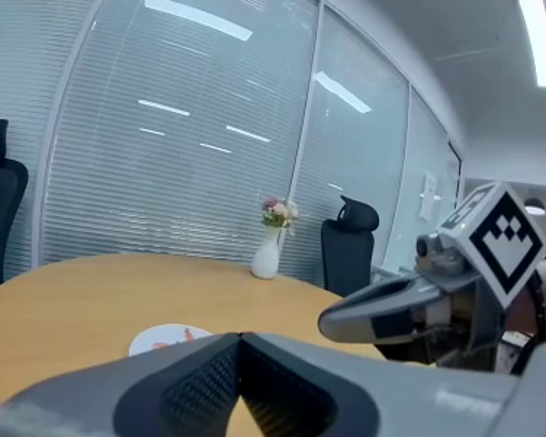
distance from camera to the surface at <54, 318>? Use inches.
9.1 inches

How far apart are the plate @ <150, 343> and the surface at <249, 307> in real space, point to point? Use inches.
11.4 inches

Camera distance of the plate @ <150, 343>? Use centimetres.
27.5 centimetres

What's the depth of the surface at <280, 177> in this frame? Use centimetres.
105.7 centimetres

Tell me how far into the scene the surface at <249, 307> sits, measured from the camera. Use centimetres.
53.3 centimetres

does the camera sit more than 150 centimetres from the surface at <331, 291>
no

